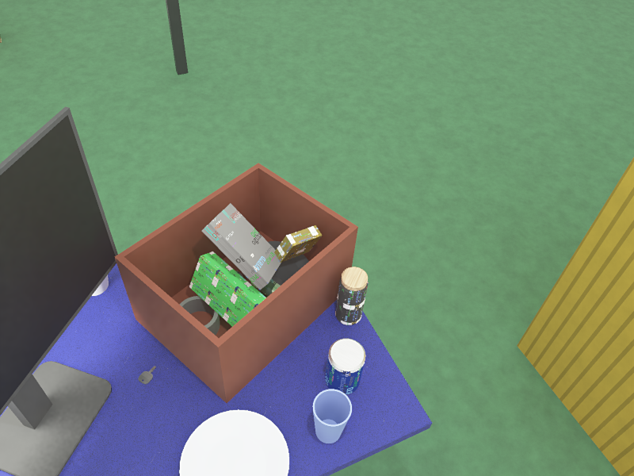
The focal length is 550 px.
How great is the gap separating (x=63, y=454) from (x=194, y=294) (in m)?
0.425

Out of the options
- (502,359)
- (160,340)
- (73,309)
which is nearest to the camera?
(73,309)

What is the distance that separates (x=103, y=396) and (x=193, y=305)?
0.862 ft

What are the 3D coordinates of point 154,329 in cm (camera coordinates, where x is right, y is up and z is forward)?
(-35.2, -19.8, 118.0)

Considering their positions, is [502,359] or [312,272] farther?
[502,359]

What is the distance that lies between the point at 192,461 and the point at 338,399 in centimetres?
29.6

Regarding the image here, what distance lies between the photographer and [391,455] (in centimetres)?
173.3

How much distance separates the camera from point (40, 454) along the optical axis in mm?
1020

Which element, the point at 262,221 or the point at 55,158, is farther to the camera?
the point at 262,221

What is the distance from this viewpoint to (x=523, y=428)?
181.9 cm

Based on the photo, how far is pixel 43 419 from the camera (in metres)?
1.065

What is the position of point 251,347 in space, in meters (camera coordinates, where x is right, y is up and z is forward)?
(-0.128, -0.215, 1.067)

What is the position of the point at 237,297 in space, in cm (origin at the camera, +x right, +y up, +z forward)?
(-16.8, -12.6, 115.1)

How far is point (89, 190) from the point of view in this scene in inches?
39.09

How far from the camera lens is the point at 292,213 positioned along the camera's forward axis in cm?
128.8

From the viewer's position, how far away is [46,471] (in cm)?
100.0

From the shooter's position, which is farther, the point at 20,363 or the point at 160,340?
the point at 160,340

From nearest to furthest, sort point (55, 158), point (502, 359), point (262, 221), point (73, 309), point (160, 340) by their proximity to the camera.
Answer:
1. point (55, 158)
2. point (73, 309)
3. point (160, 340)
4. point (262, 221)
5. point (502, 359)

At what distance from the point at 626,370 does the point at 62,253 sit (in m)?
1.523

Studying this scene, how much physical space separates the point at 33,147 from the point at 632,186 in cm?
135.6

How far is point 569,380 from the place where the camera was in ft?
5.965

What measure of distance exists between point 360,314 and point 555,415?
1.027 metres

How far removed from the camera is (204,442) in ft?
3.447
